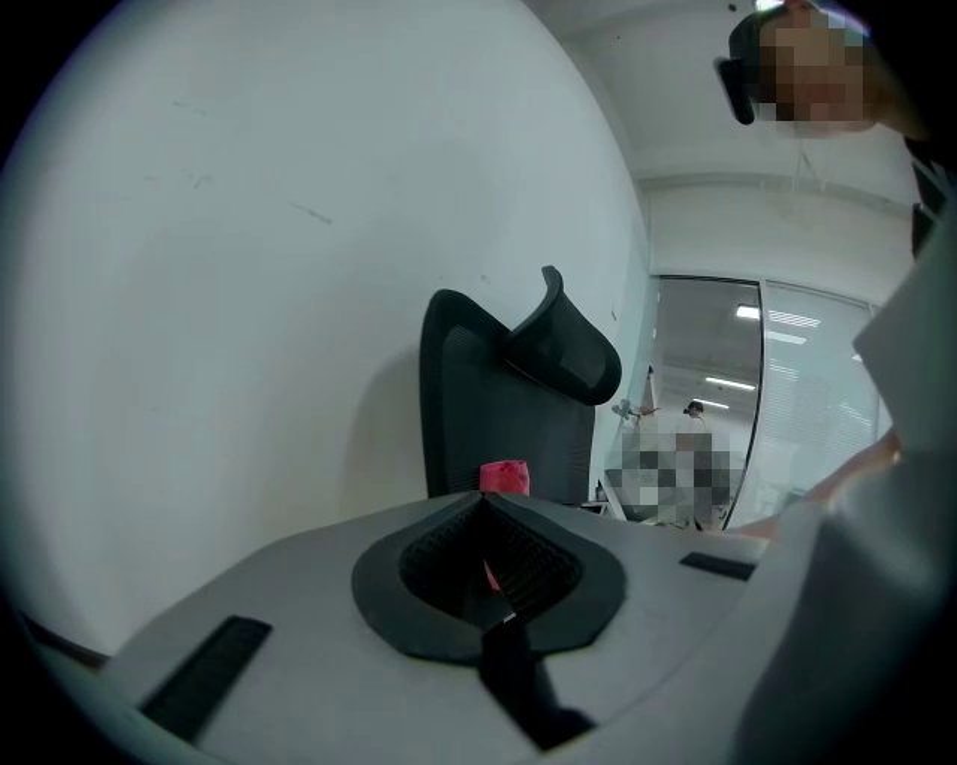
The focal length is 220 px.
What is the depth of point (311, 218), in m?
0.19
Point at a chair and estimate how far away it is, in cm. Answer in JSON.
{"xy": [501, 411], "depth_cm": 33.1}
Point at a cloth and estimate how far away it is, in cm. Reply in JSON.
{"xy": [504, 477], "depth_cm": 25.7}
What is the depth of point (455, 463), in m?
0.26
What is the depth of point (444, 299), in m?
0.26
